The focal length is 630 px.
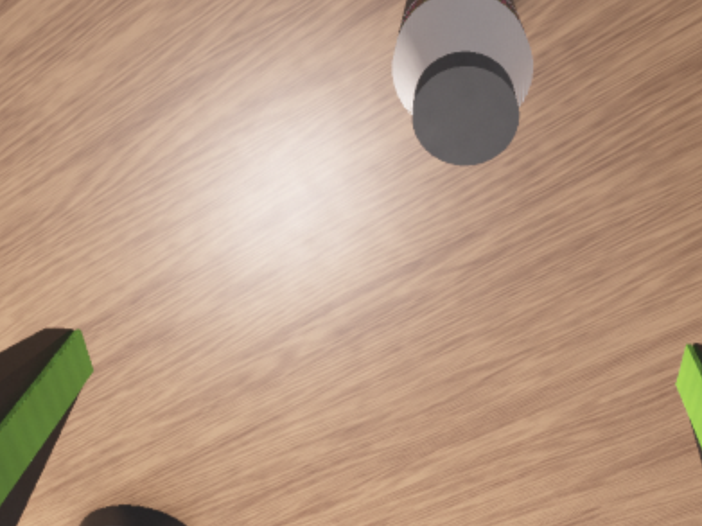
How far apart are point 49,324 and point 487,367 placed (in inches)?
10.47

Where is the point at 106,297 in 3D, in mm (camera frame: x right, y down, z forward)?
(-139, 17, 400)

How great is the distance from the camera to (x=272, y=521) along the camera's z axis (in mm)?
517

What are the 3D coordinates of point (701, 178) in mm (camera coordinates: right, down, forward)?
(181, -43, 303)

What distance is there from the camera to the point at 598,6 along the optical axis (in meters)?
0.260

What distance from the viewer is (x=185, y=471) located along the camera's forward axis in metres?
0.491

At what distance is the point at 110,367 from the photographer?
1.429ft

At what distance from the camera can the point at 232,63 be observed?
0.302 m

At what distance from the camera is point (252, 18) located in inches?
11.32

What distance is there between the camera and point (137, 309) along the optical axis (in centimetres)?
40.4

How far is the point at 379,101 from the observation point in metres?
0.303
